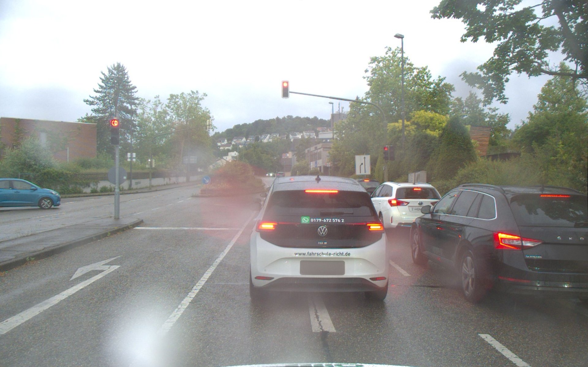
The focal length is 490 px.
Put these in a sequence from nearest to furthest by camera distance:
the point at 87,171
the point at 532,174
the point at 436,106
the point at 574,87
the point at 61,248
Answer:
the point at 61,248 → the point at 574,87 → the point at 532,174 → the point at 87,171 → the point at 436,106

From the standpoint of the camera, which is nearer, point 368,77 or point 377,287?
point 377,287

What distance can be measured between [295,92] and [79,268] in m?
22.2

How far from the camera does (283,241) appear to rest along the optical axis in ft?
18.9

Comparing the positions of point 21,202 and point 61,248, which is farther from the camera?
point 21,202

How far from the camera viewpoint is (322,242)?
19.0 ft

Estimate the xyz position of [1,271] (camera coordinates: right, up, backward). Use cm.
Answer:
(-465, -136, -774)

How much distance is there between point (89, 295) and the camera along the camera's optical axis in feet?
21.0

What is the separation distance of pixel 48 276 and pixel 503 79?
13.8 metres

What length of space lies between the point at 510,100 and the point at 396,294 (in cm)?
1174

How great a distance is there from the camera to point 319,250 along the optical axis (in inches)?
225

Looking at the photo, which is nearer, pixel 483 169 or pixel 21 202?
pixel 483 169

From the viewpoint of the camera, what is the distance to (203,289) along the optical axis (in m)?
6.82

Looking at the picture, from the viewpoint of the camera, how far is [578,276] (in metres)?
5.43

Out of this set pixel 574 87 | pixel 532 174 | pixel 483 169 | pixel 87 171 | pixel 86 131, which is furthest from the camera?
pixel 86 131

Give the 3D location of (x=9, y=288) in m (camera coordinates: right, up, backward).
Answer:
(-4.04, -1.44, -6.90)

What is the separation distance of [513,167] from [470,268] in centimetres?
1571

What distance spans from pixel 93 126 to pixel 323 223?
263ft

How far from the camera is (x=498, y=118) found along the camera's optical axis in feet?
254

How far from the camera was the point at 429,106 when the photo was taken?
187 feet

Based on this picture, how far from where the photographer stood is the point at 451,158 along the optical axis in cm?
2564

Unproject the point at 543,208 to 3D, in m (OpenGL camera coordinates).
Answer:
(2.77, -0.30, -5.59)

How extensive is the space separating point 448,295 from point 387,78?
49734mm
